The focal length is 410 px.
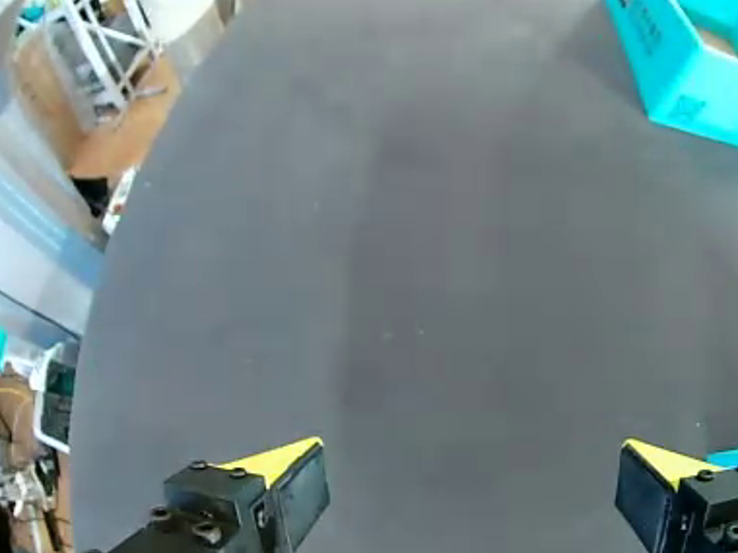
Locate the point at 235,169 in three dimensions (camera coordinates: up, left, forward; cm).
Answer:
(11.8, 15.4, 43.4)

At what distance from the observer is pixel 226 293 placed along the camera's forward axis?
0.375m

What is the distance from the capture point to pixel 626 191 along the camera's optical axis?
1.209 feet

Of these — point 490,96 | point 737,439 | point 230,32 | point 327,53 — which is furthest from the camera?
point 230,32

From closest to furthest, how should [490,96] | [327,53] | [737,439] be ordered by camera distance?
[737,439] → [490,96] → [327,53]

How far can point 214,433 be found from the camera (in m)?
0.324

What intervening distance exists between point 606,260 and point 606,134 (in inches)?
6.86

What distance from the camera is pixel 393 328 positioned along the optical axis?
34.1 cm

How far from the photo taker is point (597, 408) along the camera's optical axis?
0.290 metres

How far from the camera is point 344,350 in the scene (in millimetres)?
339

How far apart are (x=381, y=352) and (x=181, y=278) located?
220 mm

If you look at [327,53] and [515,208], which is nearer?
[515,208]

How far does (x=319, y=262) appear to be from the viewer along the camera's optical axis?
374 millimetres

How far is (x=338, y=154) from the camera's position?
42.3cm

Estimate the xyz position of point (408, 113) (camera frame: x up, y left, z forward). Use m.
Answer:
(0.184, -0.038, 0.437)

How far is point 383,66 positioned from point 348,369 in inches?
14.69

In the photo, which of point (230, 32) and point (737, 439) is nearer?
point (737, 439)

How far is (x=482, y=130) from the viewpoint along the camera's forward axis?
417mm

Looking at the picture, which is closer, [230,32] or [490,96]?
[490,96]

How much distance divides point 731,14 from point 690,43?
446 mm

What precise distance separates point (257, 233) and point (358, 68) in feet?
0.829

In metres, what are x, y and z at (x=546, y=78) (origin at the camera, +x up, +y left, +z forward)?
(0.261, -0.212, 0.446)
